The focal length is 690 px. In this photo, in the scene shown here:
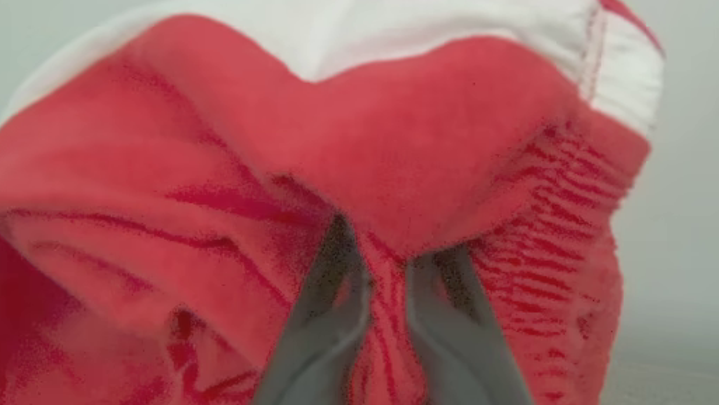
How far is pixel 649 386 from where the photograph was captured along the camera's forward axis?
0.41 meters

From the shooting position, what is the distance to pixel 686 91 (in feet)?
1.44

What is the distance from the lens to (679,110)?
0.45 metres

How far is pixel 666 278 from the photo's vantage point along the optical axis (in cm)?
51.6

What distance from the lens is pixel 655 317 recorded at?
53.7 centimetres

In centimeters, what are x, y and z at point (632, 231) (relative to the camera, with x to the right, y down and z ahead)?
(20.7, 2.2, 50.3)

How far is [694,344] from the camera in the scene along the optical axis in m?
0.54

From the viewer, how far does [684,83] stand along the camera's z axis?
43.5 cm

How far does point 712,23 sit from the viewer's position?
0.41 m

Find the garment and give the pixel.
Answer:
[266, 159]
